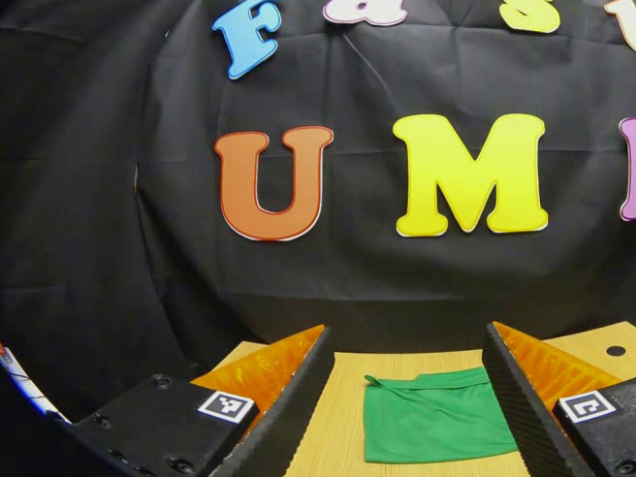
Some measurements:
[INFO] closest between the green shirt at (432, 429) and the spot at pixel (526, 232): green shirt at (432, 429)
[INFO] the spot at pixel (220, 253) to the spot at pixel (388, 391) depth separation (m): 0.200
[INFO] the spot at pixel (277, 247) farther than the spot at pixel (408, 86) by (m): 0.135
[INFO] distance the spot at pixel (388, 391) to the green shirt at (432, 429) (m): 0.143
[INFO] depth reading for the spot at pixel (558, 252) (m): 0.517
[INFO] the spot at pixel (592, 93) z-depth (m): 0.421
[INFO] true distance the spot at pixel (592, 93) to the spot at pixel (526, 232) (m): 0.429
